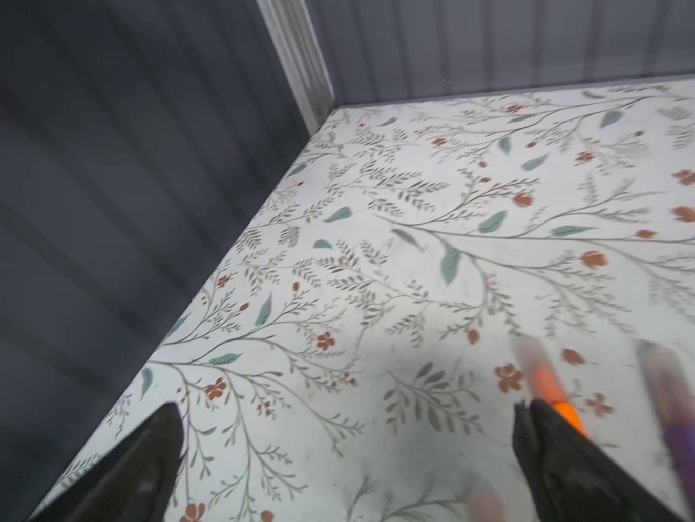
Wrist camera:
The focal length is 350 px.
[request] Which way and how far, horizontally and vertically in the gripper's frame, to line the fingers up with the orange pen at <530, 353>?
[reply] 11.0 cm to the right, 7.1 cm down
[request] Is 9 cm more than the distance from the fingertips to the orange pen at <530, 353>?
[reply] No
